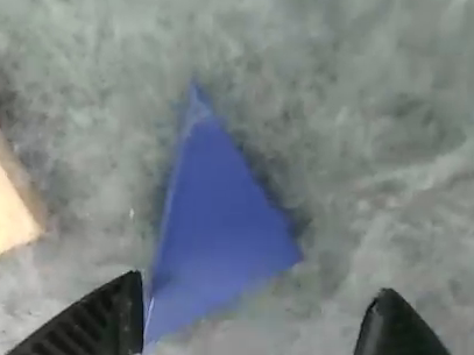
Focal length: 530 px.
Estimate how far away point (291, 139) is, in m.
0.12
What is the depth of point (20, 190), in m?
0.12
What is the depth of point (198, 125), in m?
0.12
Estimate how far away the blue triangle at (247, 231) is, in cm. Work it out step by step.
Real size ≈ 3.2 cm
Endpoints: (163, 214), (295, 241)
Size in pixels = sqrt((295 - 163)^2 + (241 - 214)^2) = 135 px
Distance = focal length * real size / size in pixels = 530 * 3.2 / 135 = 12.6 cm
